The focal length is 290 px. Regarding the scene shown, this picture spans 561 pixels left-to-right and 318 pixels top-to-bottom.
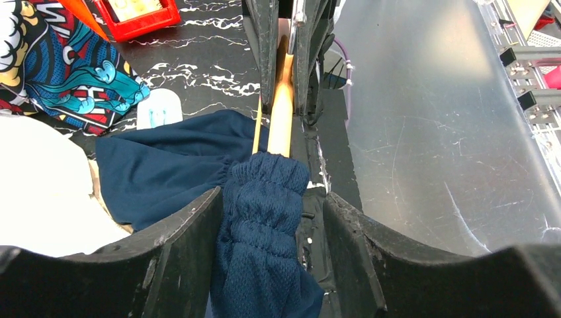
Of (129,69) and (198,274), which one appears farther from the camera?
(129,69)

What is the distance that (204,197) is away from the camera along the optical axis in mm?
129

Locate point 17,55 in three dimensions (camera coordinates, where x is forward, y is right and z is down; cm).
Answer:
(33.8, -30.8, -12.6)

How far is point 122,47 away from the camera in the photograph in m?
0.52

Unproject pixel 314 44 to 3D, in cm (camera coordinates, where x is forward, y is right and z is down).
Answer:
(17.2, 2.4, -7.0)

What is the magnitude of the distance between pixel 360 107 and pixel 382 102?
0.05m

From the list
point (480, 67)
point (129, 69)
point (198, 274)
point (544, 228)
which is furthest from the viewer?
point (480, 67)

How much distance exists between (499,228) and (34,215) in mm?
700

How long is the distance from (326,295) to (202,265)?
0.36 metres

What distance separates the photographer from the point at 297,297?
0.12 m

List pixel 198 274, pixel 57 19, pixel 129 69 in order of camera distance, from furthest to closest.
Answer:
pixel 129 69 → pixel 57 19 → pixel 198 274

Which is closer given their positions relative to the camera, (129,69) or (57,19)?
(57,19)

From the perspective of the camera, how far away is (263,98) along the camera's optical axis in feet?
0.50

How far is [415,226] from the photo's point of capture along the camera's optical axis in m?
0.47

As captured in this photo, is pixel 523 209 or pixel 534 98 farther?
pixel 534 98

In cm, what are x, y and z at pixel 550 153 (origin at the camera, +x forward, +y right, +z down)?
(54.5, 53.1, -1.6)

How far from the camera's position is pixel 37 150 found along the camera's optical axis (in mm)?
392

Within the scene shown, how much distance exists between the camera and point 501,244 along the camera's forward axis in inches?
18.69

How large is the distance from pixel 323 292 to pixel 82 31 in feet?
1.57

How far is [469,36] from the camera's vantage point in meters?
0.63

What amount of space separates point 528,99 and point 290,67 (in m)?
0.66

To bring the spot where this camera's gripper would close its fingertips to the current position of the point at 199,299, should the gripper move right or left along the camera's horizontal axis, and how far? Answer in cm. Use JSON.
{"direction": "left", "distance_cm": 2.6}

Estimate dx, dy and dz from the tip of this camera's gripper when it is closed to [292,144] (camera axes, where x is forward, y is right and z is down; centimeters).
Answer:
(35.7, 3.2, -4.8)

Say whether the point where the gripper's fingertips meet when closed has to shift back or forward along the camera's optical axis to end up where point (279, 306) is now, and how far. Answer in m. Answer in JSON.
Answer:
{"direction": "back", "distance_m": 0.033}

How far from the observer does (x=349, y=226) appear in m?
0.10

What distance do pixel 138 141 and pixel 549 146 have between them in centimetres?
75.4

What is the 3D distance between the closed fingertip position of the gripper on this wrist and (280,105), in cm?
4.7
